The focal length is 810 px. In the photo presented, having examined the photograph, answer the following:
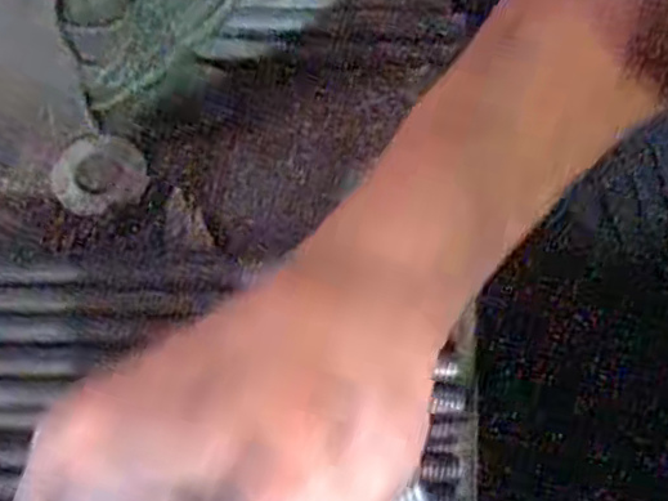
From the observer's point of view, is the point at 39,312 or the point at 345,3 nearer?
the point at 39,312

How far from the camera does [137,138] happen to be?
0.389 meters

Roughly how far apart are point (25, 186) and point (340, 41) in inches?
6.54

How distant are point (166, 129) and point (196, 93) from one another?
22mm

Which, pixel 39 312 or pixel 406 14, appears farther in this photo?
pixel 406 14

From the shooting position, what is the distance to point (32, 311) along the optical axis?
0.312 meters

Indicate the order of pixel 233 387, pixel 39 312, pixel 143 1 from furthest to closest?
1. pixel 143 1
2. pixel 39 312
3. pixel 233 387

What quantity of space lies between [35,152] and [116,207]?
59 millimetres

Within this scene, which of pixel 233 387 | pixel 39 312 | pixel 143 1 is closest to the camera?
pixel 233 387

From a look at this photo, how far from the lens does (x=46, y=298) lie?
313mm

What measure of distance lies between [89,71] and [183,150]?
0.178 ft

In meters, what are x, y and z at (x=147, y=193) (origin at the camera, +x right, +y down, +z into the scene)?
(-0.087, -0.026, 0.377)

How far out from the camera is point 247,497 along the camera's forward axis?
6.23 inches

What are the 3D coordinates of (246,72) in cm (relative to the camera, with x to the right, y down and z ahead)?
(-4.2, -8.5, 39.1)

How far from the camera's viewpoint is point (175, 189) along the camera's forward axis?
0.377 metres

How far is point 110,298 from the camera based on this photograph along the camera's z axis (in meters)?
0.311

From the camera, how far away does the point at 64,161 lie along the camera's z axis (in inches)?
15.42

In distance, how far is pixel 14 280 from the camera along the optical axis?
1.047 ft

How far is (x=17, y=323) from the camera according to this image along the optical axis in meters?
0.310

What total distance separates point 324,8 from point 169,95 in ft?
0.283

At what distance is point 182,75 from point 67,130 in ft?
0.213

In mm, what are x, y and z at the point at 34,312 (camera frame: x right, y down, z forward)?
(-115, 24, 311)
